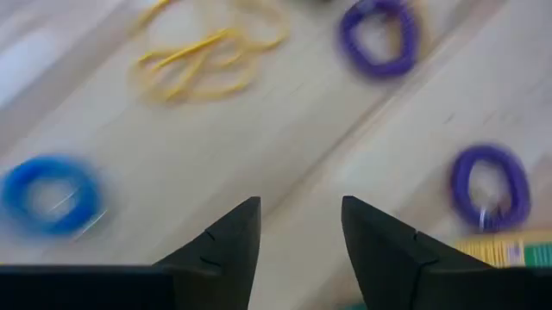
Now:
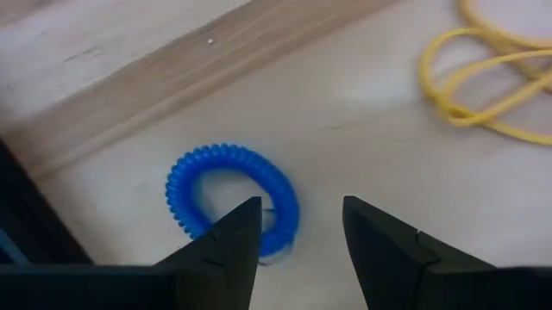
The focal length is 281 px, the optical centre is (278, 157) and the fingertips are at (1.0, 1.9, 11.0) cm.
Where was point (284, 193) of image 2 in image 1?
[82, 180]
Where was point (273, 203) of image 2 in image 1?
[77, 189]
